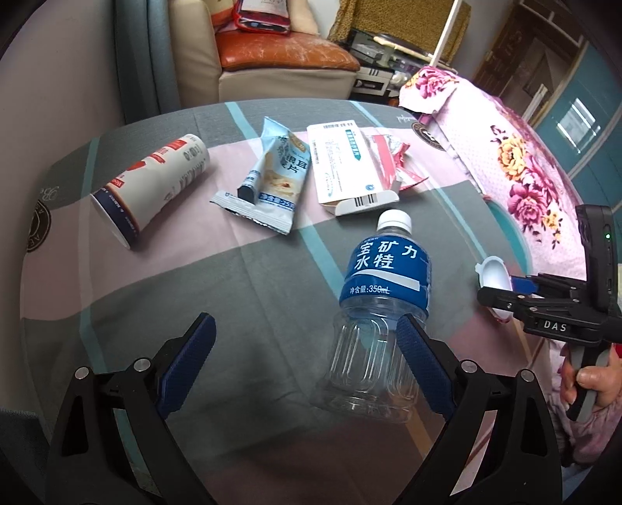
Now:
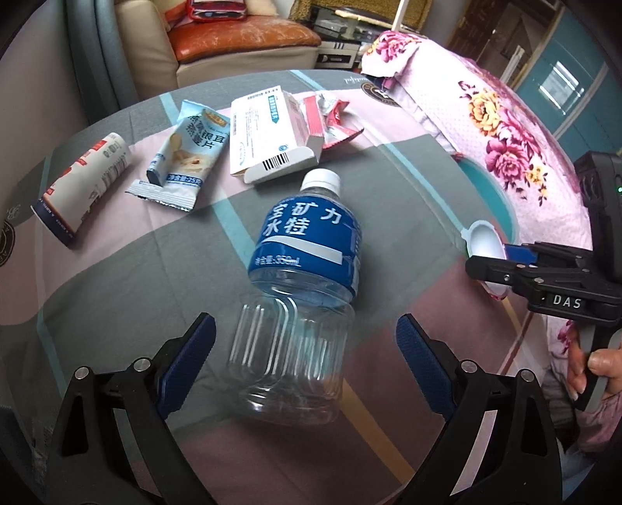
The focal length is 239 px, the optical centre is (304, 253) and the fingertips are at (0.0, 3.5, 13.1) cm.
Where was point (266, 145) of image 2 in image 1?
[353, 182]
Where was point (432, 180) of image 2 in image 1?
[472, 225]
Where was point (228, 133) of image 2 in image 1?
[309, 160]
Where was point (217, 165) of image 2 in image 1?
[302, 190]
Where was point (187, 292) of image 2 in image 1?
[279, 312]
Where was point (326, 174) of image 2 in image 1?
[401, 215]
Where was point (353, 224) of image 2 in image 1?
[427, 258]
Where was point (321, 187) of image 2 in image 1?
[398, 227]
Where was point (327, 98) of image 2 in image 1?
[393, 140]
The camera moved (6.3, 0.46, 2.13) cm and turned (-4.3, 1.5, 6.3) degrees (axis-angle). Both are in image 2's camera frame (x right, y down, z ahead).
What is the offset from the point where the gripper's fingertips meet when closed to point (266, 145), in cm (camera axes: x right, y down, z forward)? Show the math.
In image 1: (353, 182)
Lens distortion: too large to triangulate
Depth by eye ≈ 18.5 cm
Right of the camera ≈ -3.1 cm
Down from the camera ≈ -9.0 cm
Offset = (right, down, depth) - fingertips = (-3.1, -9.0, 18.5) - (0.0, 3.5, 13.1) = (-3.1, -12.5, 5.4) cm
Is that point where the fingertips would close? no
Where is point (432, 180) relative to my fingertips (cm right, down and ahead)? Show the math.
In image 1: (472, 225)
Lens distortion: too large to triangulate
Depth by eye ≈ 25.0 cm
Right of the camera ≈ 15.5 cm
Down from the camera ≈ -8.8 cm
Offset = (right, down, depth) - fingertips = (15.5, -8.8, 25.0) - (0.0, 3.5, 13.1) = (15.5, -12.3, 11.9) cm
Is that point where the fingertips would close? no
